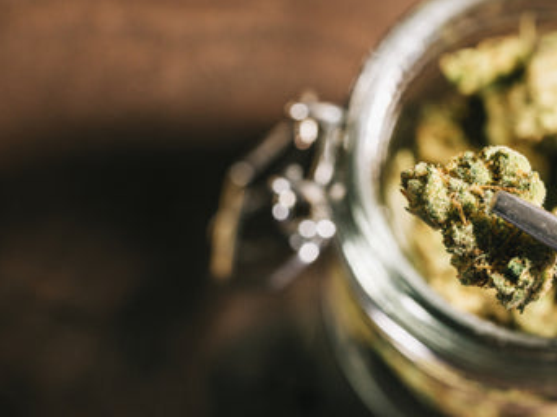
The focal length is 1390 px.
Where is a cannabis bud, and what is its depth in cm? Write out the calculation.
Location: (479, 227)
Opposite edges: (445, 165), (536, 298)
Size in the image = sqrt((536 - 445)^2 + (298 - 165)^2) = 161 px
Physical size ≈ 2.6 cm
Distance = focal length * physical size / size in the image = 1390 * 2.6 / 161 = 22.4 cm
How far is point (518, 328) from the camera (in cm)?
25.9
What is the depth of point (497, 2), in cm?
29.4
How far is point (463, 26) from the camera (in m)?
0.294
